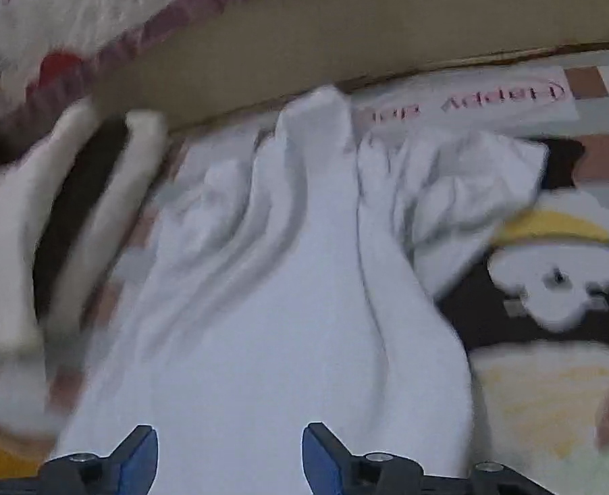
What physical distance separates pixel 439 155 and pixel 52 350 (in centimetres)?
56.1

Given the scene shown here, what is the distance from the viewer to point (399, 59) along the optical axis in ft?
2.163

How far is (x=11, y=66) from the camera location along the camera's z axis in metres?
0.786

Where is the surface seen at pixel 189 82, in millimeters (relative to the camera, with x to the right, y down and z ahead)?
(-180, -274, 770)

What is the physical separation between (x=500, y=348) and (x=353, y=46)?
47.2cm

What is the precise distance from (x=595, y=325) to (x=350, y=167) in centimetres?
30.4

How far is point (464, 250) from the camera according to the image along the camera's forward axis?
1.398 feet

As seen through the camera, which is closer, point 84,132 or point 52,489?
point 52,489

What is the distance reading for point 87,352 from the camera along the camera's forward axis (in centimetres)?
58.4

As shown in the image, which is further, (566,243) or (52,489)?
(566,243)

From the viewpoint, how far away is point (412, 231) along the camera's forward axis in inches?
18.08

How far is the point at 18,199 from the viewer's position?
55.9 cm

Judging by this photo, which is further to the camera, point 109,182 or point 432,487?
point 109,182

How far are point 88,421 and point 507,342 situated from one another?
1.394 ft

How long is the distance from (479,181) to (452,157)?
41mm

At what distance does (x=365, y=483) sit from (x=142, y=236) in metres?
0.656

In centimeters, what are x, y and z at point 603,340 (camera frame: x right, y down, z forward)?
(23.5, 6.2, 33.0)

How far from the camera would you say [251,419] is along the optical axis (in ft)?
1.304

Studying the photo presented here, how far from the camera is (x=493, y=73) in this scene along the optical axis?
58.7 cm

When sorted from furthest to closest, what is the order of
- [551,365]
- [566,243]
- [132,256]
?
[132,256] > [566,243] > [551,365]

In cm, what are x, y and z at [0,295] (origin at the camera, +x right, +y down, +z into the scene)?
(-37.1, 5.1, 52.6)

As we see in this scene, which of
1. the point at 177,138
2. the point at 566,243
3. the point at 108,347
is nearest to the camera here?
the point at 566,243

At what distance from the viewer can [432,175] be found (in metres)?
0.480
